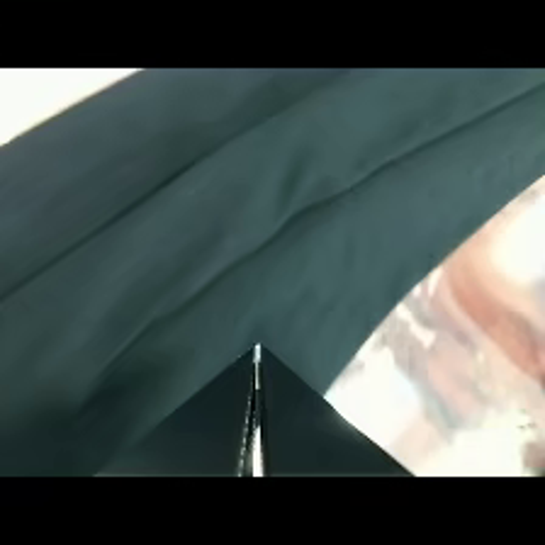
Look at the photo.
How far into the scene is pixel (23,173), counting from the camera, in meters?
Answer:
0.193
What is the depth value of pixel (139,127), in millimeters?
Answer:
209
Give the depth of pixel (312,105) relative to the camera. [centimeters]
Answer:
24.3
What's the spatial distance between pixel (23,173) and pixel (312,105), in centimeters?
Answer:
11.9
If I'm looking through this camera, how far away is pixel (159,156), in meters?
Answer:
0.214
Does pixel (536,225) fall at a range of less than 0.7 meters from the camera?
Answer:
yep
